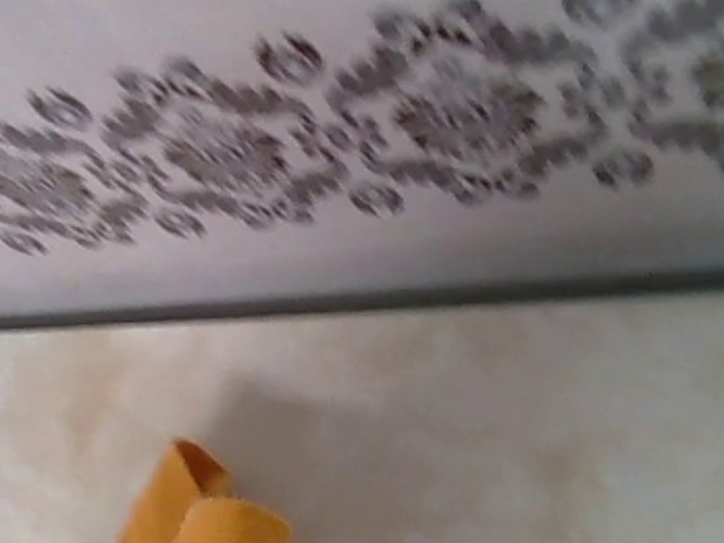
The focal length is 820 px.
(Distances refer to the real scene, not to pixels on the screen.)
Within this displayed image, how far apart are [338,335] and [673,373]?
92 millimetres

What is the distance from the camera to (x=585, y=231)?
0.722ft

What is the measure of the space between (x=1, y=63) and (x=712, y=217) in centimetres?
17.0

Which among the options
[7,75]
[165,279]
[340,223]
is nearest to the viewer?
[7,75]

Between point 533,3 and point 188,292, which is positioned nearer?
point 533,3

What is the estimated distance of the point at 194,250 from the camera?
247mm

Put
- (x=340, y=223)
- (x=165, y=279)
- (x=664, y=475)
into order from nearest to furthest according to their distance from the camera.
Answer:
1. (x=664, y=475)
2. (x=340, y=223)
3. (x=165, y=279)

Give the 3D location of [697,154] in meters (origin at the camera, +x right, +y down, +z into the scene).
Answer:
(0.072, -0.025, 0.189)

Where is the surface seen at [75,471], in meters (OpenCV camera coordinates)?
(-0.094, 0.066, 0.260)

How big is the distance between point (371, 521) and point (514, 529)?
1.49 inches

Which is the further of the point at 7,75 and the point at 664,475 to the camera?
the point at 664,475

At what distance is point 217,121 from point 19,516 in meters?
0.16

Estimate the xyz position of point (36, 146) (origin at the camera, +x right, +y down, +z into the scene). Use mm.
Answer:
(-83, -32, 201)

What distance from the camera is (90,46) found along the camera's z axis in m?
0.17

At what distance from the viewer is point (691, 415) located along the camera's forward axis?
20.9cm

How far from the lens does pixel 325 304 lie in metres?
0.26

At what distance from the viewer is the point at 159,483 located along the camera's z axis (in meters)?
0.23

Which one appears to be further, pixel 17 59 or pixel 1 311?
pixel 1 311

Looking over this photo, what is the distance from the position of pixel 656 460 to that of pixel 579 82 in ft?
0.31

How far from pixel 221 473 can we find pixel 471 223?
9.9cm

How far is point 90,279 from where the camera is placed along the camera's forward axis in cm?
27.2

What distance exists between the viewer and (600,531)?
0.20m

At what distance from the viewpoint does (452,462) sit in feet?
0.73
